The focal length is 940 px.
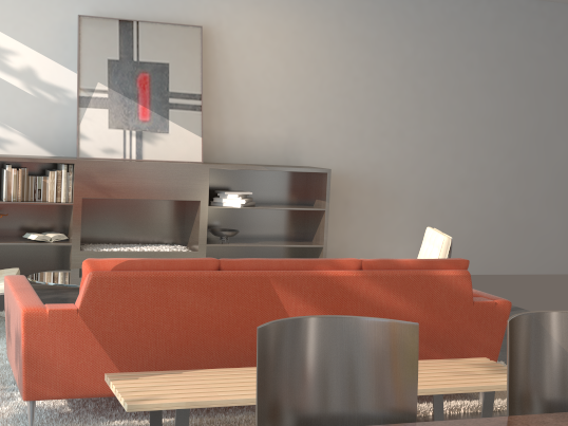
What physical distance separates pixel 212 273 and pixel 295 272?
0.42 metres

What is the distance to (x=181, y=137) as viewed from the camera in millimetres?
8972

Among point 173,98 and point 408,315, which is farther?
point 173,98

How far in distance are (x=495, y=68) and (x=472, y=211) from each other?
64.4 inches

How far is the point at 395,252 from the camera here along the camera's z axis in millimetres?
10302

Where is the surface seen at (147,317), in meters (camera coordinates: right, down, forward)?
(-0.64, 0.49, 4.39)

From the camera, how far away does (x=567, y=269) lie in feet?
36.6

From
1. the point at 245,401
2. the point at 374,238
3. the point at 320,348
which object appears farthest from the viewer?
the point at 374,238

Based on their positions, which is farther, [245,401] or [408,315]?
[408,315]

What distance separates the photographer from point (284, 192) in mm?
9600

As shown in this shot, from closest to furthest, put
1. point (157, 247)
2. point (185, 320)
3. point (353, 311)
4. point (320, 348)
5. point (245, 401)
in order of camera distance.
point (320, 348) → point (245, 401) → point (185, 320) → point (353, 311) → point (157, 247)

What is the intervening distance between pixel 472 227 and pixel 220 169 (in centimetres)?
312

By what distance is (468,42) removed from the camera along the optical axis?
10.4 meters

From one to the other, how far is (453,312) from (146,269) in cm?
168

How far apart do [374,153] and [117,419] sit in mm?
6028

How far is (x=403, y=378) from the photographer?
8.56ft

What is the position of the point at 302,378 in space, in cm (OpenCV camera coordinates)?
(5, 46, 258)

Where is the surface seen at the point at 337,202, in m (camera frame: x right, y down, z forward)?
(0.57, -0.11, 10.00)

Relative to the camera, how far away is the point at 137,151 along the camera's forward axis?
28.9 feet

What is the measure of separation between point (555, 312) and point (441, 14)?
25.5ft

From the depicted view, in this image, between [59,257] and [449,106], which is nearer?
[59,257]

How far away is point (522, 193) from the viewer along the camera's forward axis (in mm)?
10827

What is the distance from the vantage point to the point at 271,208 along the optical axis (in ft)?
29.6
